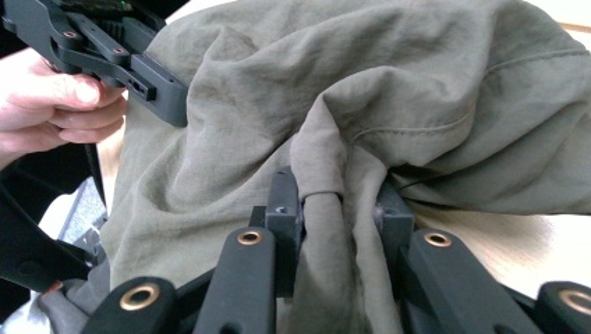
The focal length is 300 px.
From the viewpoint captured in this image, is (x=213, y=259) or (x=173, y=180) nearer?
(x=213, y=259)

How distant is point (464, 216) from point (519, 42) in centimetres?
5.9

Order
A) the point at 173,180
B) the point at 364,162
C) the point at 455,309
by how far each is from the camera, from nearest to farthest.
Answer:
1. the point at 455,309
2. the point at 364,162
3. the point at 173,180

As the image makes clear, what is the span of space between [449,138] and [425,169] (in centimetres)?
1.7

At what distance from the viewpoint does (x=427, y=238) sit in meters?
0.070

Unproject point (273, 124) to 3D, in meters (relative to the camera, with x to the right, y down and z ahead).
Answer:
(-0.009, -0.017, 0.122)

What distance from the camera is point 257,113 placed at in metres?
0.123

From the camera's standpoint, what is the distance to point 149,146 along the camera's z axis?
180mm

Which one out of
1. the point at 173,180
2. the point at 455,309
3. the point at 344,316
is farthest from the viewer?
the point at 173,180

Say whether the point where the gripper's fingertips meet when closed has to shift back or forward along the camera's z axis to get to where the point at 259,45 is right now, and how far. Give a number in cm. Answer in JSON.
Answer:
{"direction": "forward", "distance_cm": 3.7}

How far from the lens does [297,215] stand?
0.258 feet

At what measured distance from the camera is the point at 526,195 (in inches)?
3.67

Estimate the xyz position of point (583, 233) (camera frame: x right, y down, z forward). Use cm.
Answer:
(10.4, 2.4, 10.8)

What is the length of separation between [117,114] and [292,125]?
182 millimetres

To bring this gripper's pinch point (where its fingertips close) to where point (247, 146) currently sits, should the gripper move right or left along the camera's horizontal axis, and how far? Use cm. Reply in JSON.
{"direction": "left", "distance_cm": 2.9}

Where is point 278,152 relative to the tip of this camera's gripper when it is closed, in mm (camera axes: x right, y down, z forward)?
(-15, -12, 1)

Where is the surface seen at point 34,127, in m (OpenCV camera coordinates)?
(-0.205, -0.031, 0.236)

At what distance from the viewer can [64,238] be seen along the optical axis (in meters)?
1.292

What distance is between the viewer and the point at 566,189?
0.088 metres

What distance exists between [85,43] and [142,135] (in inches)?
2.31

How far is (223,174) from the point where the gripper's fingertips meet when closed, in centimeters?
3.9

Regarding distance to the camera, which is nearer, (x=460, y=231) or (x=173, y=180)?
(x=460, y=231)

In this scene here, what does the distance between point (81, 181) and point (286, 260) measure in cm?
144.1

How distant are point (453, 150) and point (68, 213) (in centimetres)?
159.2

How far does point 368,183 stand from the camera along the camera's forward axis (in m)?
0.088

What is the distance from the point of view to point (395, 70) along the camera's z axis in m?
0.091
